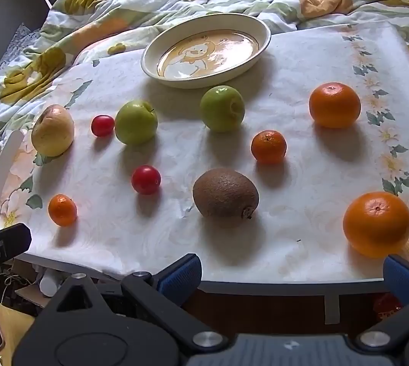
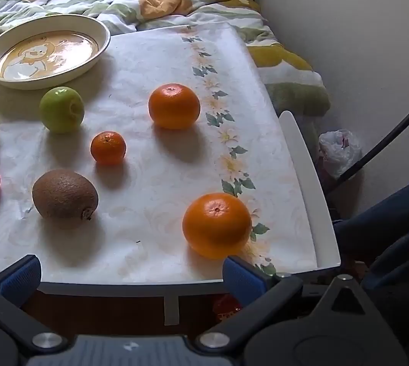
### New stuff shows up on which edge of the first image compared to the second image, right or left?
Left.

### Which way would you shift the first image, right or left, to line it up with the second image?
Left.

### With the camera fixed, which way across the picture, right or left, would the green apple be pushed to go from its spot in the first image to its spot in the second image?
Left.

